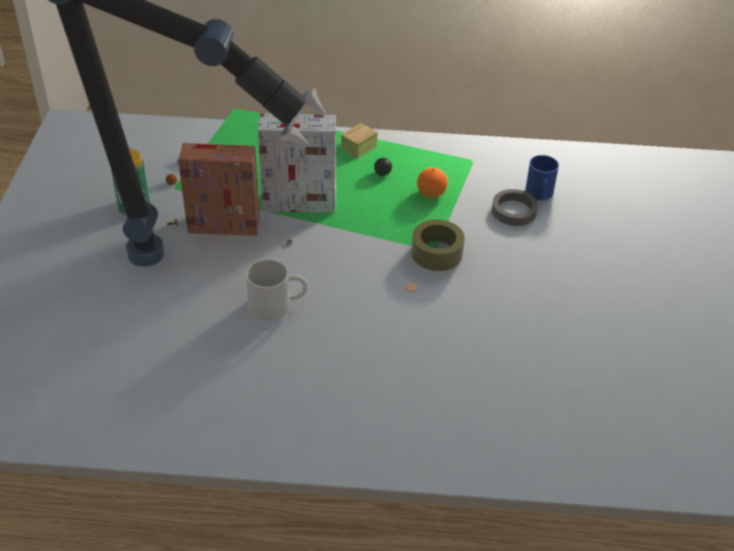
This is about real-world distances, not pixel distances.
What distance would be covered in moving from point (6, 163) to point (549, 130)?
1.795m

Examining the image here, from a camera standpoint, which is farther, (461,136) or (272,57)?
(272,57)

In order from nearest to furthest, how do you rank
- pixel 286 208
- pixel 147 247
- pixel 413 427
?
pixel 413 427
pixel 147 247
pixel 286 208

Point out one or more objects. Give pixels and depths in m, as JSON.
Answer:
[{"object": "box", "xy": [219, 188], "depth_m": 2.122}]

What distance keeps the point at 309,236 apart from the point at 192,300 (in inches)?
12.01

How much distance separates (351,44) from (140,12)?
1.050 m

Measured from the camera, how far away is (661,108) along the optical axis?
2790 mm

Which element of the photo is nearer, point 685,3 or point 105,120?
point 105,120

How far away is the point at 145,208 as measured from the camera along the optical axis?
205.8cm

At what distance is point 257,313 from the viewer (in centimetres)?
202.0

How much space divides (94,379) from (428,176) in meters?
0.851

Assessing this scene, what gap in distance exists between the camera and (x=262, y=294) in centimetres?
197.6

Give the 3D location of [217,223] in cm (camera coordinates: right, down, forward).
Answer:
(-31.9, -11.1, 218.8)

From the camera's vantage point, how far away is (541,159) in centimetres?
231.8

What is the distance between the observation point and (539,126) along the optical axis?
9.376 feet

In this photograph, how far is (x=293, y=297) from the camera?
2041 millimetres

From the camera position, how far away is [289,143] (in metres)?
2.140

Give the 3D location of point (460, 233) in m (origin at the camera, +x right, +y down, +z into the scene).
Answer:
(0.197, -0.088, 2.157)
